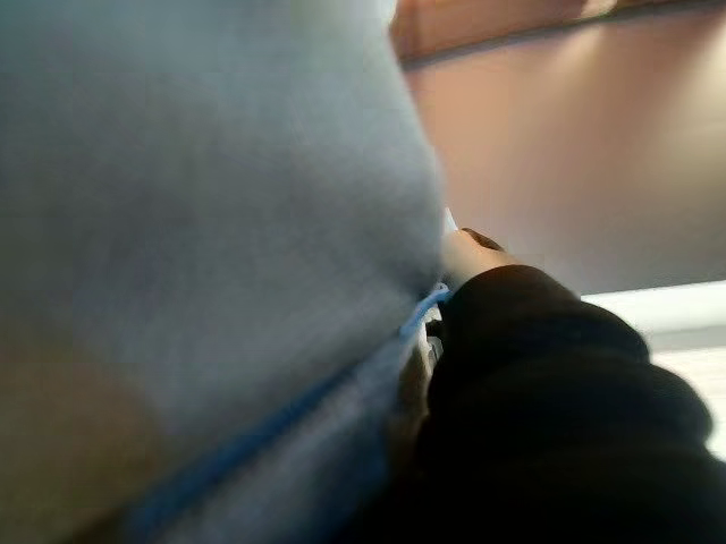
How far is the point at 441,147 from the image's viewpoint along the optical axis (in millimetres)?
856

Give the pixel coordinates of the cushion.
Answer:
[205,227]

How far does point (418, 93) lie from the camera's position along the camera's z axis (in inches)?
35.26
